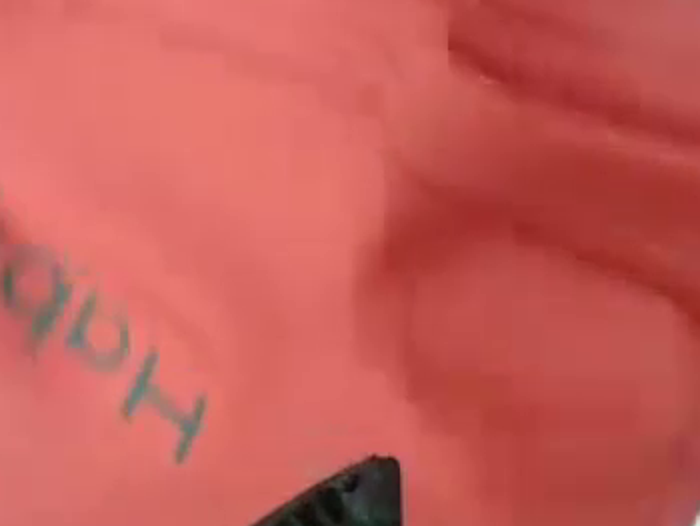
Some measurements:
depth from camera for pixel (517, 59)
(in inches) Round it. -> 6 in from the camera.
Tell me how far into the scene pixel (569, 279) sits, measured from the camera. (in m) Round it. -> Somewhere near 0.15 m.
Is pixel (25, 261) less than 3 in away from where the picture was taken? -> No
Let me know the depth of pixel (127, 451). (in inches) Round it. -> 7 in or so.
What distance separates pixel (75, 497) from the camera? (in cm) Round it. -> Its depth is about 17 cm.
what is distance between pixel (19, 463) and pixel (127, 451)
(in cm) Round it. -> Around 2 cm, point to point.
